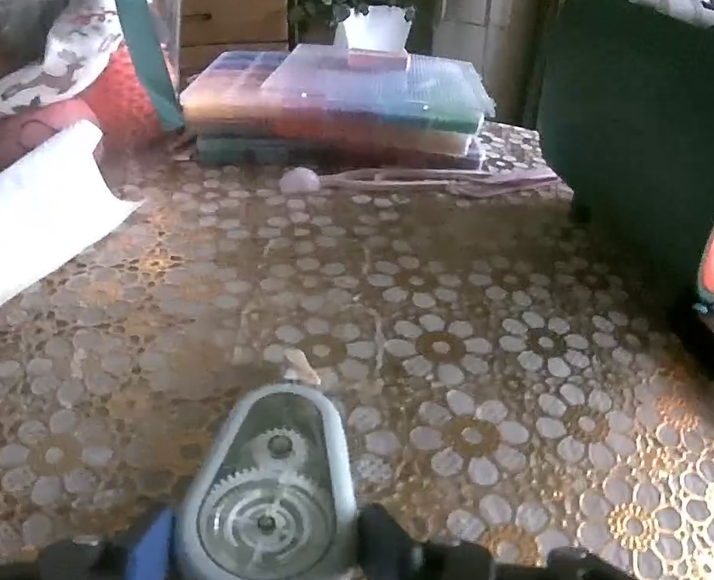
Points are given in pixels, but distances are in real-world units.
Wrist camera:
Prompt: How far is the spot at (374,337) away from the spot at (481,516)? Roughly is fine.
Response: approximately 9 centimetres

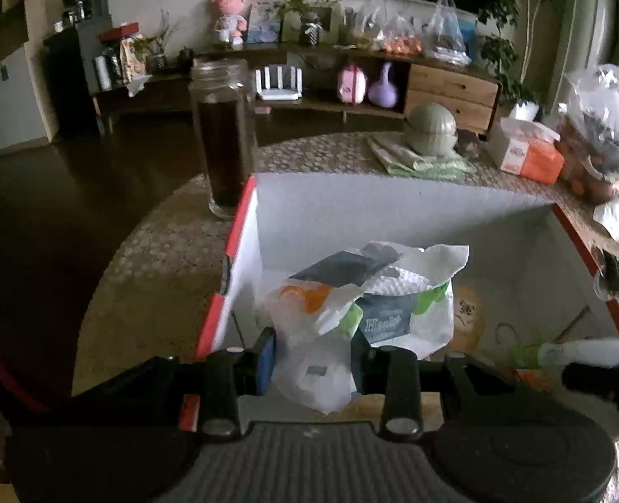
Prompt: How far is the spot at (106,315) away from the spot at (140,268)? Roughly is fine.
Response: approximately 7 centimetres

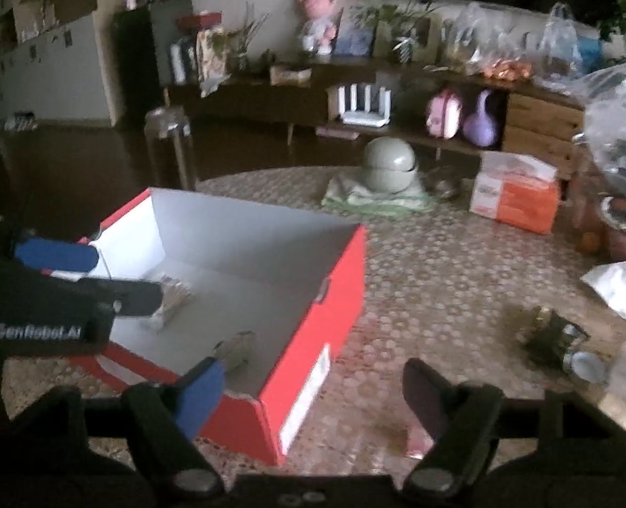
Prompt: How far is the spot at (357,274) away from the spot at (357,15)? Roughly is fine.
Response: approximately 195 centimetres

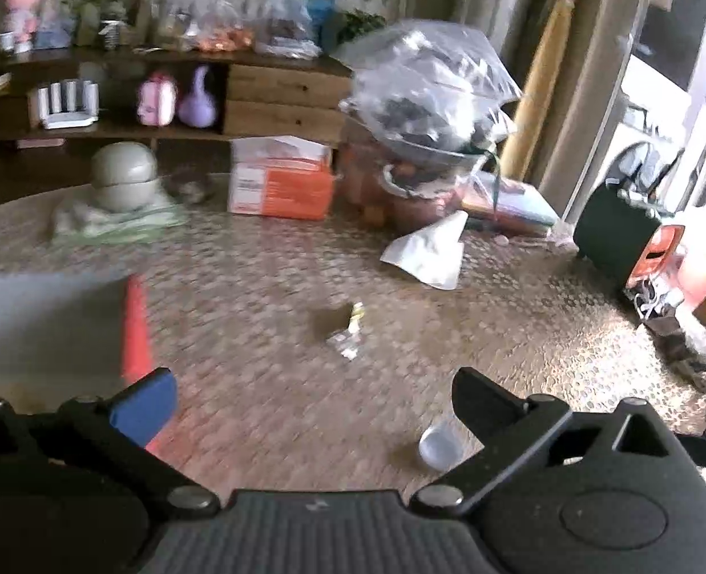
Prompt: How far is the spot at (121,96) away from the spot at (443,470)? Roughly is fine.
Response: approximately 193 centimetres

